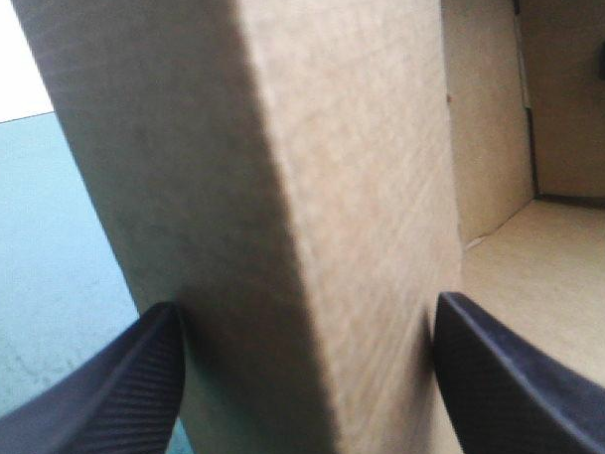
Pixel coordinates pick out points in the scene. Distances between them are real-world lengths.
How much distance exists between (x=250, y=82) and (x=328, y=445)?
0.07 metres

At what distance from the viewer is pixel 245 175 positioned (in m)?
0.07

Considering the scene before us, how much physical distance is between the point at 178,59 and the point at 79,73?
42 mm

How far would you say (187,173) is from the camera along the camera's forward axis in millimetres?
88

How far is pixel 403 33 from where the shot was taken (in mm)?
116

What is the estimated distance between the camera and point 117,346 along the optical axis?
0.311ft

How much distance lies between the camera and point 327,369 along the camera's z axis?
84 mm

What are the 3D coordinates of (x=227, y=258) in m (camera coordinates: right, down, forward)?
(-0.014, 0.006, 0.090)

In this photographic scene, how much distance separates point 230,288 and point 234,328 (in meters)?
0.01

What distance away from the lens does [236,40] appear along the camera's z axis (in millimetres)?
65

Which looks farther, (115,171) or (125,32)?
(115,171)

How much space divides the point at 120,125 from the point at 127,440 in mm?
60

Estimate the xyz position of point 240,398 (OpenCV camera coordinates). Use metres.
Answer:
(-0.014, 0.039, 0.114)

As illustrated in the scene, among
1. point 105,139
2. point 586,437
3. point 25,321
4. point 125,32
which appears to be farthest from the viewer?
point 25,321

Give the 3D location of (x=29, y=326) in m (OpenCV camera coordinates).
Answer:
(-0.221, 0.080, 0.406)

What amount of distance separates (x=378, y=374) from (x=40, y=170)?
490 millimetres

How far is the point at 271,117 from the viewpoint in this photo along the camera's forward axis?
0.07 m

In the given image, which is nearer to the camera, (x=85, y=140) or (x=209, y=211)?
(x=209, y=211)

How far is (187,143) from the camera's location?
0.276 feet

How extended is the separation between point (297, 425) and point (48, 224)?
0.44 m

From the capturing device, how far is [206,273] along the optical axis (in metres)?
0.10

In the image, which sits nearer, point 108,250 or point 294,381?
point 294,381

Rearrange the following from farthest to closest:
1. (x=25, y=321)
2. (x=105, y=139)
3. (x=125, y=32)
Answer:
(x=25, y=321), (x=105, y=139), (x=125, y=32)
